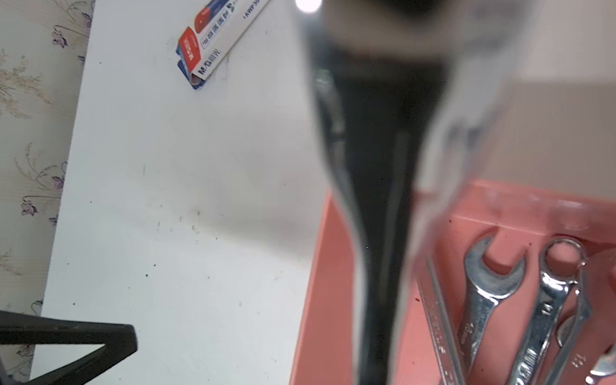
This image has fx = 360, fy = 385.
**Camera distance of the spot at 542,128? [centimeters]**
19.4 cm

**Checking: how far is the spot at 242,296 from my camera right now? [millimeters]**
309 mm

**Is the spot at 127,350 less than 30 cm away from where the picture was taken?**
Yep

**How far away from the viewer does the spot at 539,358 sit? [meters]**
0.173 m

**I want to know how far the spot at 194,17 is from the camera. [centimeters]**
40.8 cm

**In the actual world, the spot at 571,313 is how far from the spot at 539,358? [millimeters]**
28 mm

